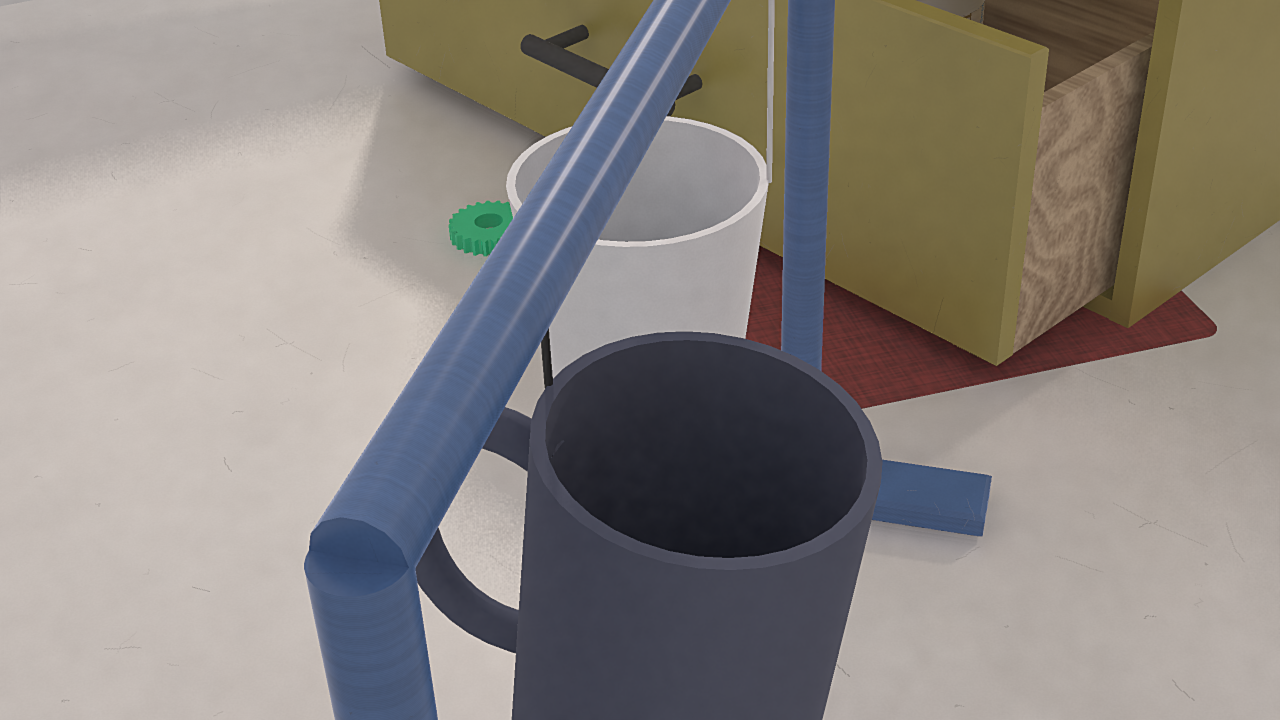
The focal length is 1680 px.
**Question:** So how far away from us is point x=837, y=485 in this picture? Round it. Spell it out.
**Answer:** Thirty-five centimetres.

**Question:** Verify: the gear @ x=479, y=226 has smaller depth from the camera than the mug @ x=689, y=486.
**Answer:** No.

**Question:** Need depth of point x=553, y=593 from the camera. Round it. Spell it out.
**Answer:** Thirty-three centimetres.

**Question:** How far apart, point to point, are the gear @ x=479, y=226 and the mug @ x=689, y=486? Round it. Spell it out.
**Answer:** Fifty-four centimetres.

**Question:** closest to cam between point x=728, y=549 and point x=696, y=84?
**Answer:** Point x=728, y=549.

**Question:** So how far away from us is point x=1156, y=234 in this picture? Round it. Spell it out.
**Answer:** Seventy-nine centimetres.

